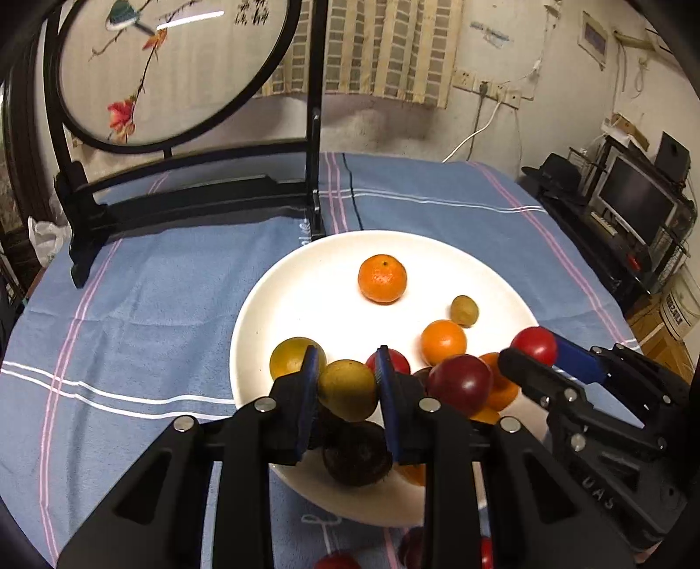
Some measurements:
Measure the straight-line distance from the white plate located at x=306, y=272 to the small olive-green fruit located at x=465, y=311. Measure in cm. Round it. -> 14 centimeters.
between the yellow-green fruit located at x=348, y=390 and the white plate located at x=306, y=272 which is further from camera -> The white plate.
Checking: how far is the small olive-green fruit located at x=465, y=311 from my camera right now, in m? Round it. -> 0.22 meters.
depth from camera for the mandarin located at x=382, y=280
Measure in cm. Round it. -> 22 centimeters.
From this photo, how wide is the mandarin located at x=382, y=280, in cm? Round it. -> 4 centimeters.
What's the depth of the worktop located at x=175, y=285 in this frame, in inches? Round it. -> 9 inches.
